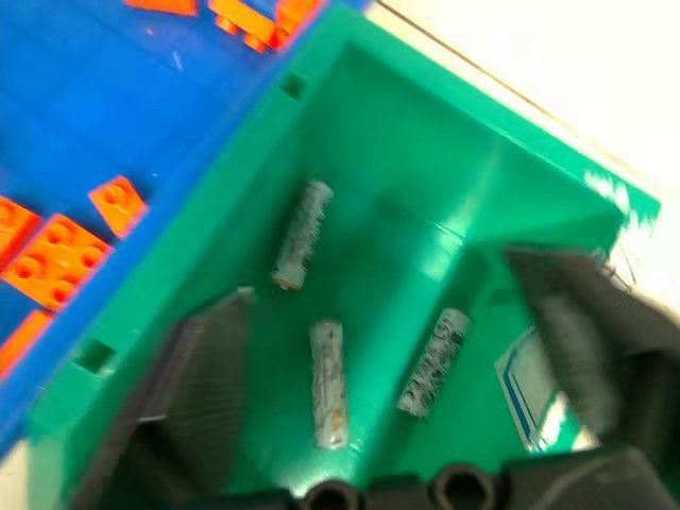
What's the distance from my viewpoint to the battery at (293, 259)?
18.3 cm.
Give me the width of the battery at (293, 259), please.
1.2 cm.
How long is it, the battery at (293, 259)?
5.1 cm.
